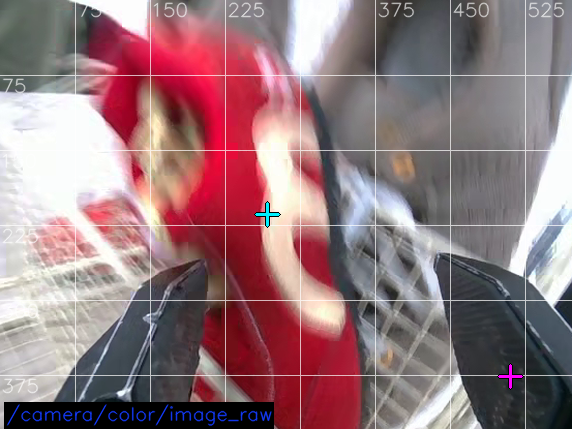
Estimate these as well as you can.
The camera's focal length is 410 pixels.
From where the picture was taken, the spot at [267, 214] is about 9.8 centimeters away.
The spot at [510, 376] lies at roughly 6.8 centimeters from the camera.
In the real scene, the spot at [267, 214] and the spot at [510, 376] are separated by 6.0 centimeters, point to point.
